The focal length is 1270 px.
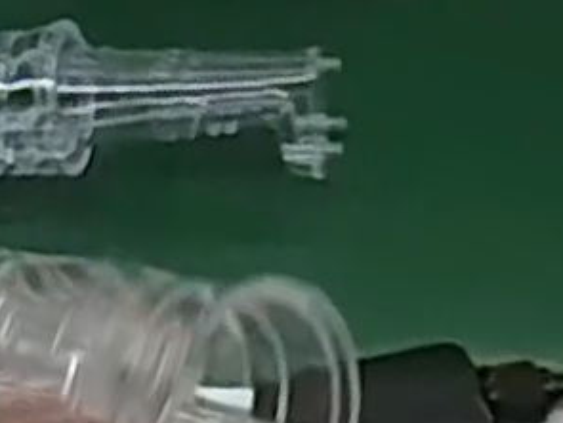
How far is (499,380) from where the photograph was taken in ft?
1.550

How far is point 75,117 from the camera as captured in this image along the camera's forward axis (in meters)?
0.573

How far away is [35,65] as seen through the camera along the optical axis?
0.561 m

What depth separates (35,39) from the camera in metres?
0.577
